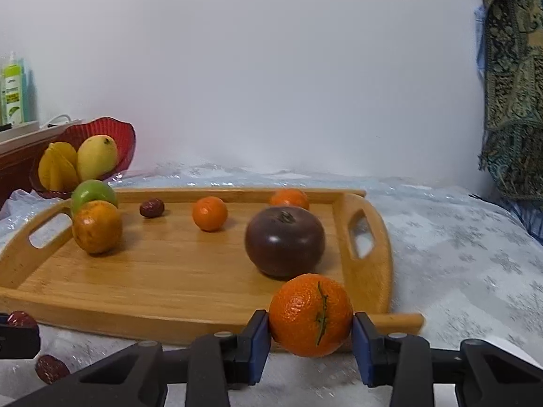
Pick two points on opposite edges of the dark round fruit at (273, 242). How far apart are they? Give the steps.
True size ≈ 6.2 cm
Opposite edges: (245, 242), (325, 242)
Size in the image = 325 − 245 = 80 px
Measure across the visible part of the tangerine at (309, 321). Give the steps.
True size ≈ 3.4 cm
Opposite edges: (304, 356), (316, 274)
Size in the image = √((316 − 304)² + (356 − 274)²) = 83 px
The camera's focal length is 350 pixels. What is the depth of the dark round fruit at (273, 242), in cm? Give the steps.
Depth = focal length × true size ÷ size in the image = 350 × 6.2 ÷ 80 = 27.1 cm
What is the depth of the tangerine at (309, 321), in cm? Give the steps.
Depth = focal length × true size ÷ size in the image = 350 × 3.4 ÷ 83 = 14.3 cm
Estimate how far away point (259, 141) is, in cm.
71.5
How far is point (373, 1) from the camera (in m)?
0.580
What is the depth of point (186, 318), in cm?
20.0
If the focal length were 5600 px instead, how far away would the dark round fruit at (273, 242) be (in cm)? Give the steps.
Depth = focal length × true size ÷ size in the image = 5600 × 6.2 ÷ 80 = 434.0 cm
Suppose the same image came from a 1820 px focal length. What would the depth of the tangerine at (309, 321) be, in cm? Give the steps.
Depth = focal length × true size ÷ size in the image = 1820 × 3.4 ÷ 83 = 74.6 cm
